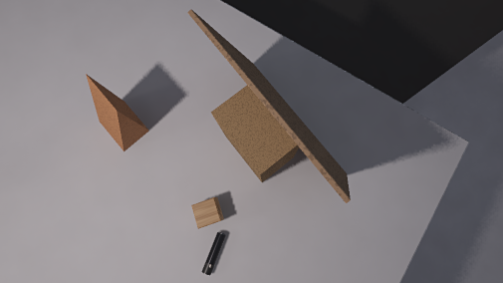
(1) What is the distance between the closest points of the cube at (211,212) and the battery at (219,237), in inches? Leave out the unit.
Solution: 0.4
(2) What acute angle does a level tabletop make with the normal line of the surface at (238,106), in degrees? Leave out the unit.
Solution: 90
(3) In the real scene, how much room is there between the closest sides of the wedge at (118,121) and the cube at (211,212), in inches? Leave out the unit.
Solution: 4.1
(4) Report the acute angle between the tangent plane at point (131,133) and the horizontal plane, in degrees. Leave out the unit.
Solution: 90
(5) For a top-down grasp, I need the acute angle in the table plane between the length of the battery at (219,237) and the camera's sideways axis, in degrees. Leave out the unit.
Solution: 68
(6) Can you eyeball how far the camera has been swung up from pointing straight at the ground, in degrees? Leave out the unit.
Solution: 10
